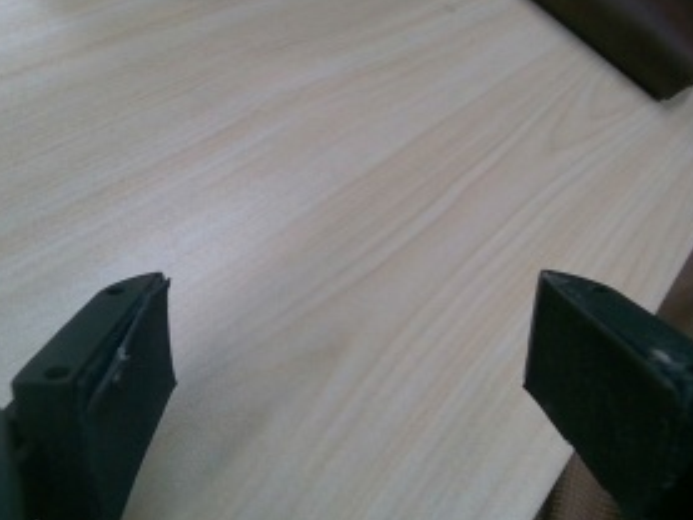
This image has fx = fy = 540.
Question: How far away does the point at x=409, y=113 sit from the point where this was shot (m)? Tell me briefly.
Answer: Looking through the camera, the point at x=409, y=113 is about 0.212m away.

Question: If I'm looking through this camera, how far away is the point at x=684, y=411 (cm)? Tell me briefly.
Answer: From the viewpoint of this photo, the point at x=684, y=411 is 6.7cm away.

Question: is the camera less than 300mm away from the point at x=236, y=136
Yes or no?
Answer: yes

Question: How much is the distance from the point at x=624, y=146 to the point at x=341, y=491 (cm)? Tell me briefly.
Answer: A straight line from the point at x=624, y=146 to the point at x=341, y=491 would be 21.2cm long.

